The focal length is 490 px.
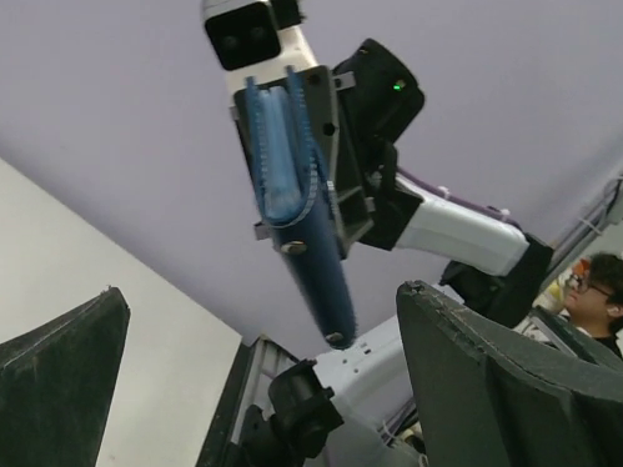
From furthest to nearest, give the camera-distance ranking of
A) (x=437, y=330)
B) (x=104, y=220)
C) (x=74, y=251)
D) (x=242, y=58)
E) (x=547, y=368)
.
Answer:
1. (x=104, y=220)
2. (x=74, y=251)
3. (x=242, y=58)
4. (x=437, y=330)
5. (x=547, y=368)

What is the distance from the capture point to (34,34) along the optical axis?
76.7 cm

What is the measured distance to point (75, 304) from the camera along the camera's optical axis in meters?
0.11

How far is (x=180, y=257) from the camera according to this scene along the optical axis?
0.86 metres

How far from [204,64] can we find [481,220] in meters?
0.51

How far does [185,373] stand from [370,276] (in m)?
0.37

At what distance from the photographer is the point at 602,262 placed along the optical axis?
159.8 centimetres

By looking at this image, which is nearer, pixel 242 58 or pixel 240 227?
pixel 242 58

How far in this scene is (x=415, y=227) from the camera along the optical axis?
0.45m

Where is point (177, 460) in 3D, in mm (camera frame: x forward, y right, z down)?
(544, -152, 257)

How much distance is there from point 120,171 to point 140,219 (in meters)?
0.09

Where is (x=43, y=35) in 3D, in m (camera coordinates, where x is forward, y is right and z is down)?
(0.768, -0.440, -0.325)

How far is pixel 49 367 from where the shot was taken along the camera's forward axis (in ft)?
0.33

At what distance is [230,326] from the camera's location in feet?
2.94

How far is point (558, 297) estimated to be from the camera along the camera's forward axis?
166.8 centimetres

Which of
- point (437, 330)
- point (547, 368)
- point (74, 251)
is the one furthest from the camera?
point (74, 251)

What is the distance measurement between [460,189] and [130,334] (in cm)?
56.6

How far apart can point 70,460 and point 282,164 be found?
0.10m

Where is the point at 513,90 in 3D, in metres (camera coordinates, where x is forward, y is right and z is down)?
(0.786, 0.319, -0.226)

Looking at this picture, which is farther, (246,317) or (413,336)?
(246,317)

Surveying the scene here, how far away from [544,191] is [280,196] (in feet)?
2.57

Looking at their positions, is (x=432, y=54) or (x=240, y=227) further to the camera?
(x=240, y=227)

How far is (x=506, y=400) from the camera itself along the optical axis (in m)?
0.08
